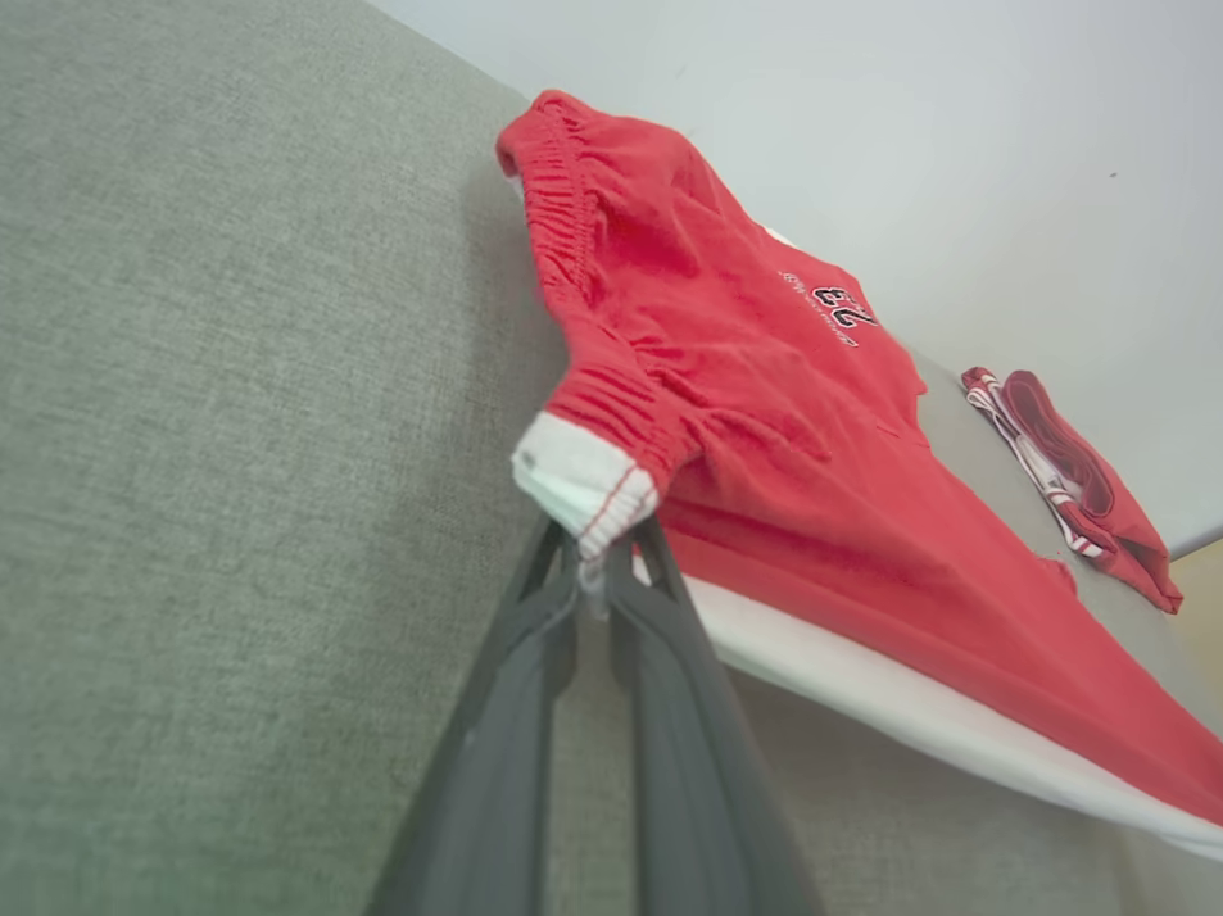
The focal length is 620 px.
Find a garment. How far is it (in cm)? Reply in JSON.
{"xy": [1113, 536], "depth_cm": 41.8}
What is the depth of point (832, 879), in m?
0.16
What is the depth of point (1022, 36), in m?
0.50
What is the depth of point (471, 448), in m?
0.17
